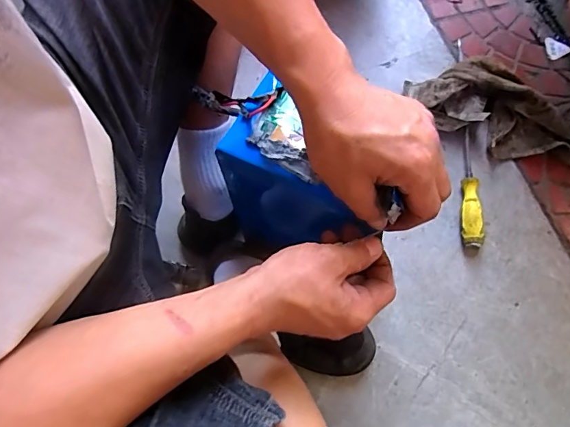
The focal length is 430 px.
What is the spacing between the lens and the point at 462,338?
66.1cm

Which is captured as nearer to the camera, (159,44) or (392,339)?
(159,44)

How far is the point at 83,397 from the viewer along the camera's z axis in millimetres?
273

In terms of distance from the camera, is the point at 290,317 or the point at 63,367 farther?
the point at 290,317

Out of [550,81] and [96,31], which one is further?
[550,81]

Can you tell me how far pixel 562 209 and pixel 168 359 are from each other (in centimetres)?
70.8

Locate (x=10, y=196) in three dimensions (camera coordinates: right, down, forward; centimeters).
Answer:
(-18.0, -1.1, 28.1)

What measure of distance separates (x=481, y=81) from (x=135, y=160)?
609 mm

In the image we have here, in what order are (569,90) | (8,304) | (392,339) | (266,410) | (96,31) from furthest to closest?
1. (569,90)
2. (392,339)
3. (96,31)
4. (266,410)
5. (8,304)

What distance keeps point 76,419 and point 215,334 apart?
9.8cm

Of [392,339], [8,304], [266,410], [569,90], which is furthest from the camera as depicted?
[569,90]

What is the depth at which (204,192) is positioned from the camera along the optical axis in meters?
0.610

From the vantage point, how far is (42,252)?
29.5 centimetres

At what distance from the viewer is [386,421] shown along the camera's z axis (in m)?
0.626

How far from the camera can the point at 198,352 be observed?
0.300m

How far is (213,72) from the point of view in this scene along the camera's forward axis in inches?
20.69

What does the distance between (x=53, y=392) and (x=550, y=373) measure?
67.3 centimetres

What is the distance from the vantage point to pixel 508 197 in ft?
2.400

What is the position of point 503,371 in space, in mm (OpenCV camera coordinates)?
(332, 241, 644)

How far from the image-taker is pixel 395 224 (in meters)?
0.355

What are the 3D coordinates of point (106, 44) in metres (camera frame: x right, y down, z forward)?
(-0.177, -0.168, 0.425)

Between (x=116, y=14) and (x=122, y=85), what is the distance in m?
0.068

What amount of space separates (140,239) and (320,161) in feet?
0.745
